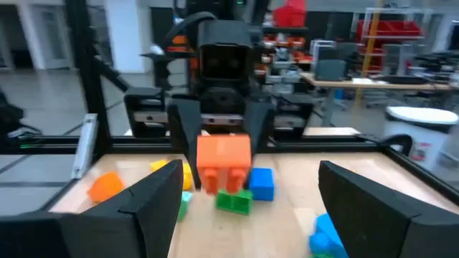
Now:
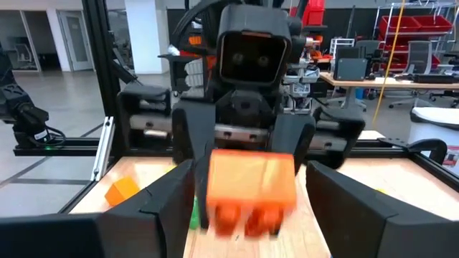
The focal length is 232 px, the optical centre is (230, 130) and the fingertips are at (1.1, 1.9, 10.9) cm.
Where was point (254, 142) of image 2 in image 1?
[232, 125]
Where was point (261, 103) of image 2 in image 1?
[235, 96]
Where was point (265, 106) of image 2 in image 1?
[239, 98]
